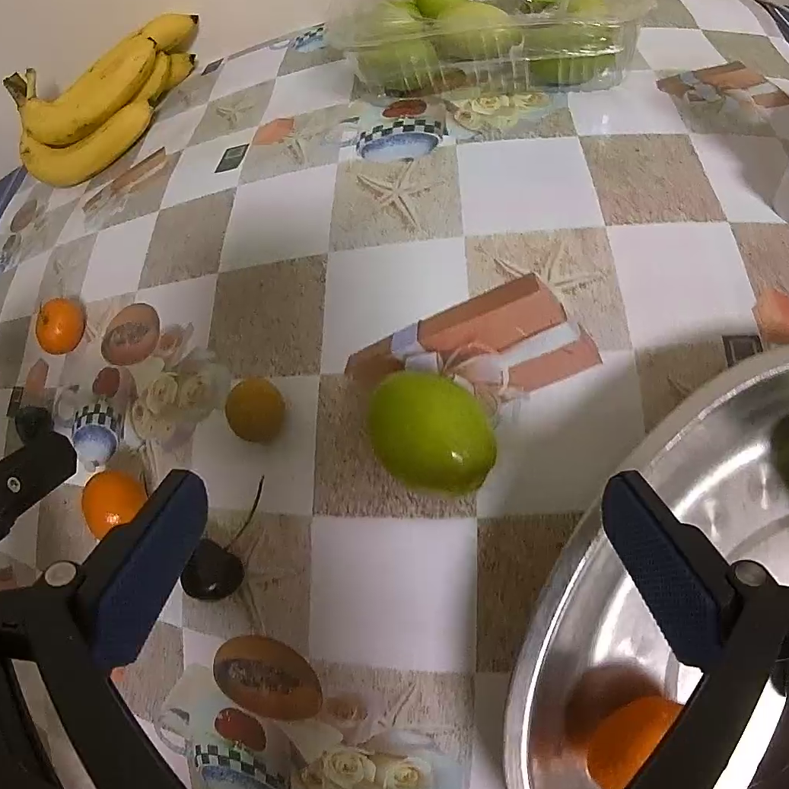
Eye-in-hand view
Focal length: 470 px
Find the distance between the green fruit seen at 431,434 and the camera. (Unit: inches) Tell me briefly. Close to 6 inches.
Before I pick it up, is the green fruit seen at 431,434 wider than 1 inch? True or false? True.
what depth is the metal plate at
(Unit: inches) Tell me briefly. Around 6 inches.
